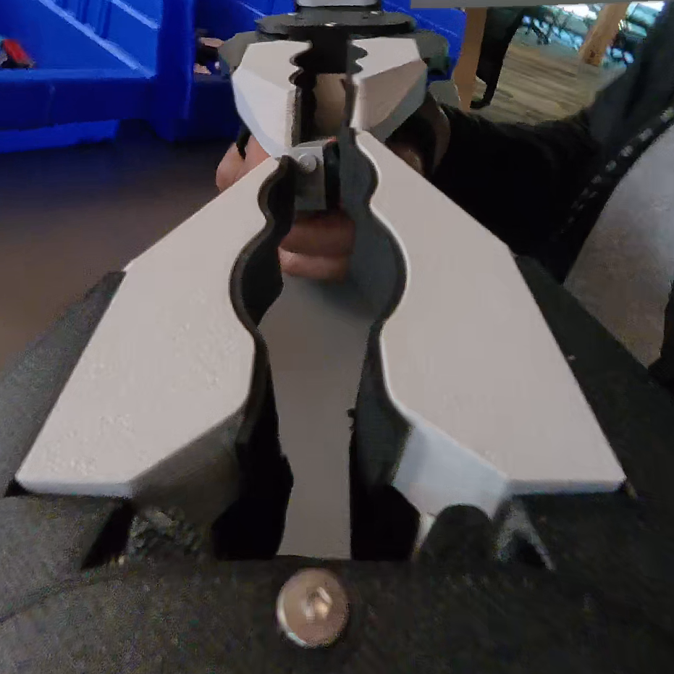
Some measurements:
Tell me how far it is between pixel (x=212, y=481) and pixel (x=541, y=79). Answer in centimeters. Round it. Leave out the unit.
530
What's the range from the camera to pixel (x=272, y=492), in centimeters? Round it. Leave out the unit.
21
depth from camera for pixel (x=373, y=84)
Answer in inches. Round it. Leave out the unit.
6
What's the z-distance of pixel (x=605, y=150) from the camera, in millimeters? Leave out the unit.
347
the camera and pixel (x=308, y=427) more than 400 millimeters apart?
nope
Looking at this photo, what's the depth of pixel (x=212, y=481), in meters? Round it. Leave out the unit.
0.08
